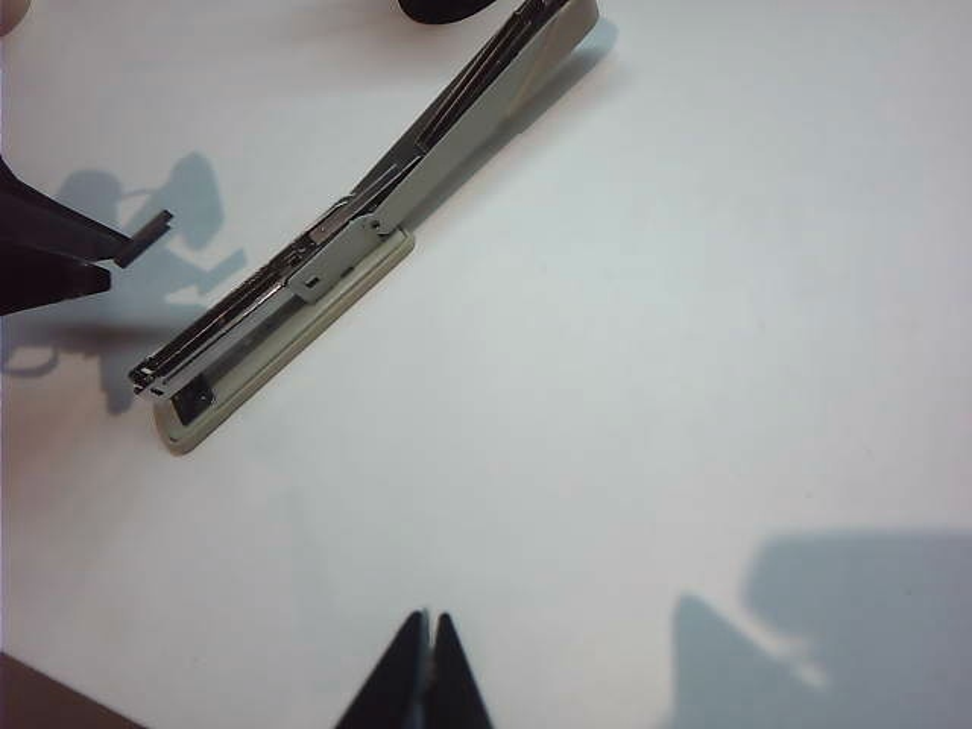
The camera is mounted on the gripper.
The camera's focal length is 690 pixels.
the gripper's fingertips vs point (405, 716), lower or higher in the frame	higher
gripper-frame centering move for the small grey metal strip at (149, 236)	174 millimetres left; 50 millimetres down
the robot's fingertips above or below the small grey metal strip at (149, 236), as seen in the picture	below
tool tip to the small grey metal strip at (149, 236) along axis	272 millimetres
